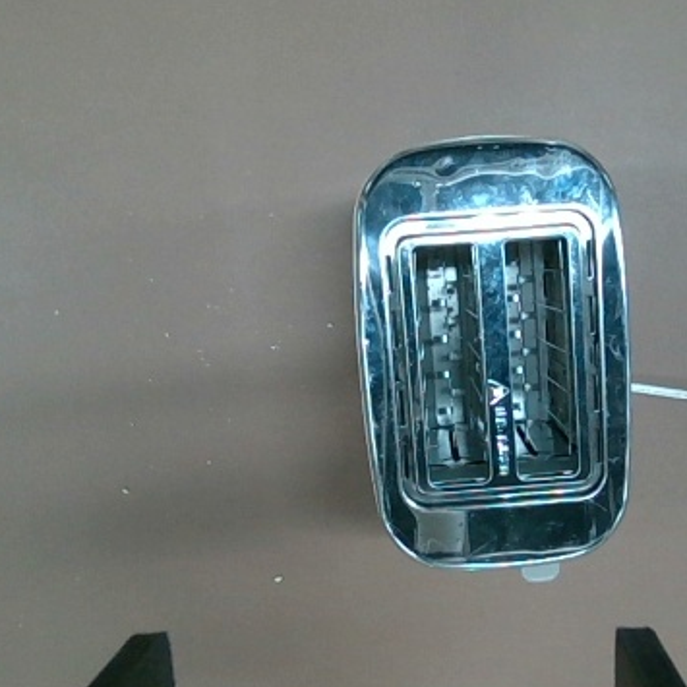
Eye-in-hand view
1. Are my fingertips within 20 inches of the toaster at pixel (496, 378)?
Yes
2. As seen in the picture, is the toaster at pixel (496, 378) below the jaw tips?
No
